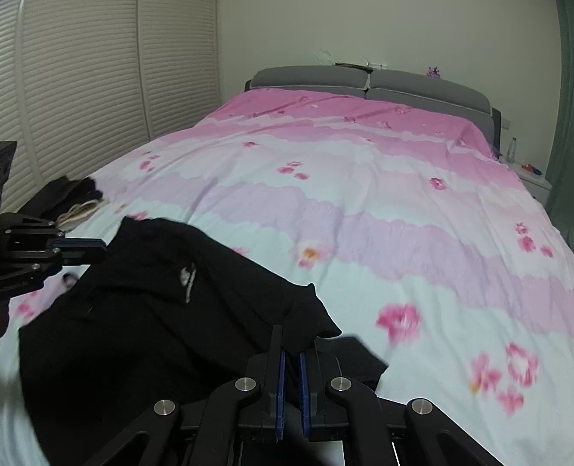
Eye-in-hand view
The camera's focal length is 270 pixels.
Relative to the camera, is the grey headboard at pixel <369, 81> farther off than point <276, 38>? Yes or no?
No

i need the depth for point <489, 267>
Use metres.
Close to 0.35 m.

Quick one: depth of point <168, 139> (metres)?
Around 1.12 m.

